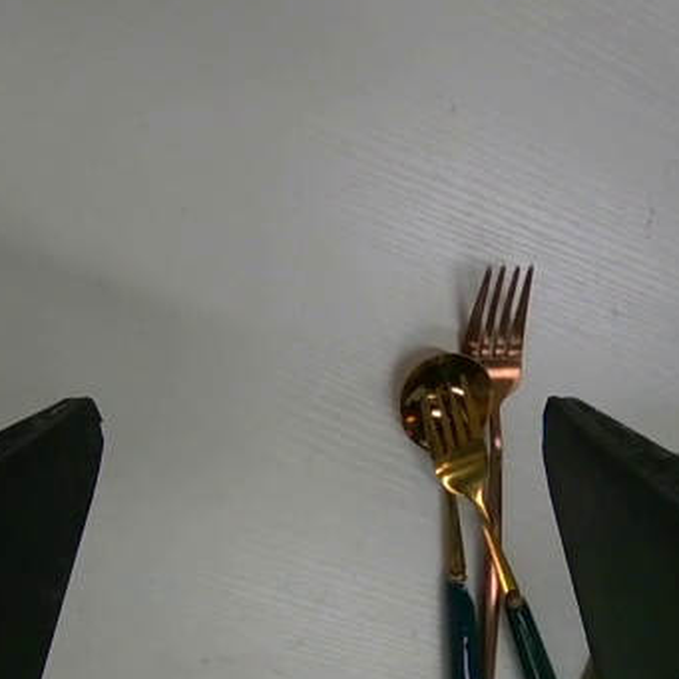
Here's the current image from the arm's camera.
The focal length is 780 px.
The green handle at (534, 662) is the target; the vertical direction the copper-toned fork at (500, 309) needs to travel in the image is down.
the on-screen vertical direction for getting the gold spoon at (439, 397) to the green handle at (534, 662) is down
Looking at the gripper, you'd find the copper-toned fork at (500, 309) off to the right in this shot.
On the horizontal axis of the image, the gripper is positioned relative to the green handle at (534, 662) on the left.
